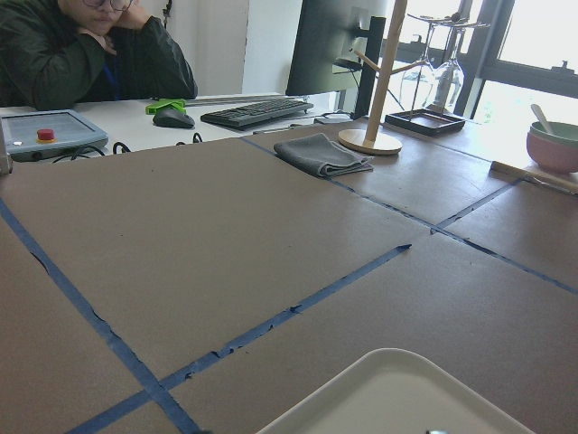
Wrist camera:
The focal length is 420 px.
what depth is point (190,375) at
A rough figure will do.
Approximately 28 cm.
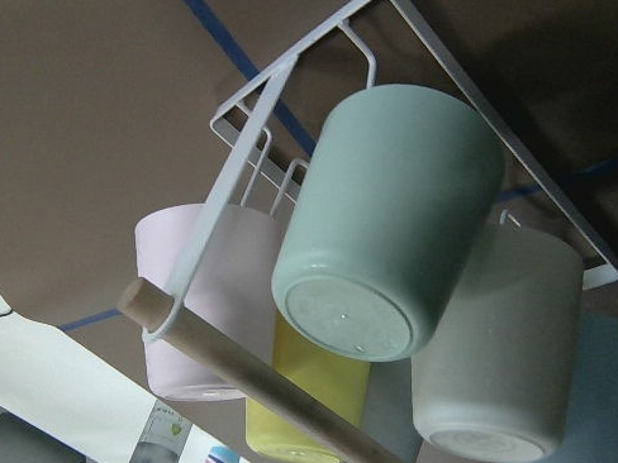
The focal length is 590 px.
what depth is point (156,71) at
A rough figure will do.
Approximately 34 cm.
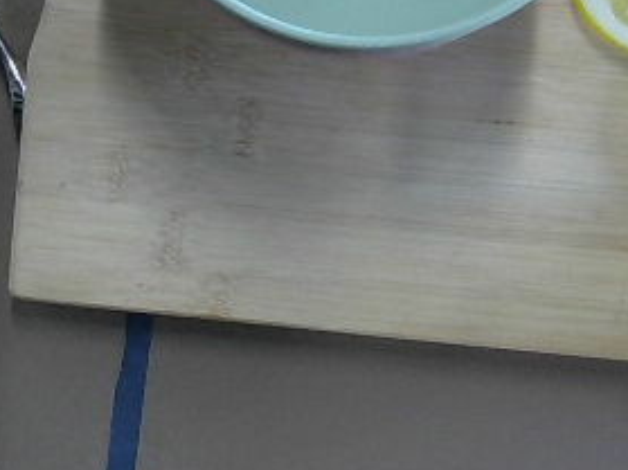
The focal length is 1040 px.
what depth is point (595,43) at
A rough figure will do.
Approximately 35 cm.
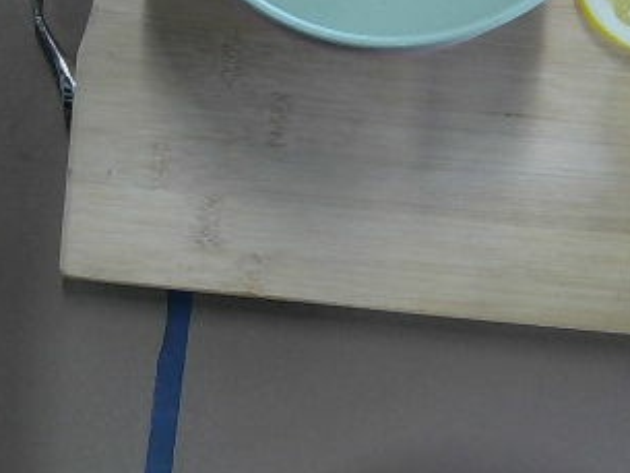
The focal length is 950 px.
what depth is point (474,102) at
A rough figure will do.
Approximately 34 cm.
